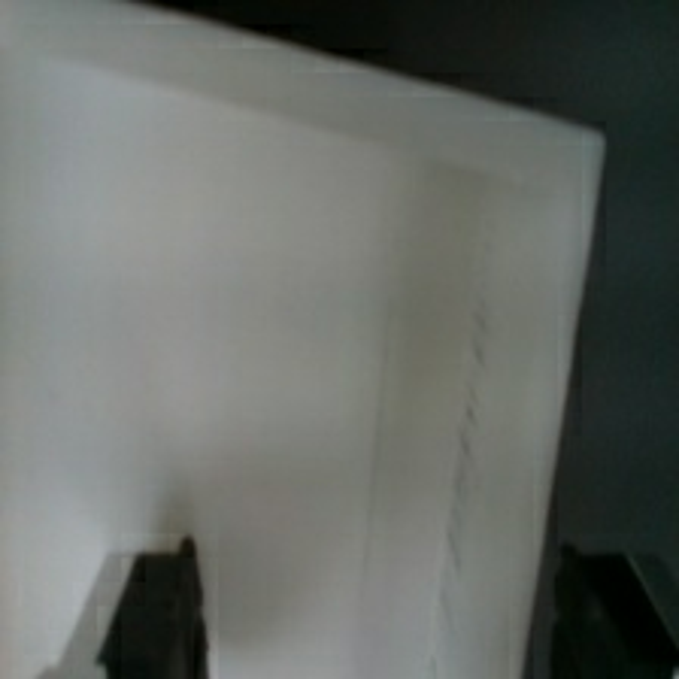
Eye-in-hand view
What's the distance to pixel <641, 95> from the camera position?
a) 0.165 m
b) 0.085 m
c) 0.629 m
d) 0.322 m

a)

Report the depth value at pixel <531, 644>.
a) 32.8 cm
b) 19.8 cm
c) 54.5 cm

b)

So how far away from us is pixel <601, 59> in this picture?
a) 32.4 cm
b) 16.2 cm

b)

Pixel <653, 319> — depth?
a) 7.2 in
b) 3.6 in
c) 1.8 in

a)

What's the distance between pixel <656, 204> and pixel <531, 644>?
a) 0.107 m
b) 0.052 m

a)

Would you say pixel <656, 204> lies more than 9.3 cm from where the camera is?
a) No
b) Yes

b)

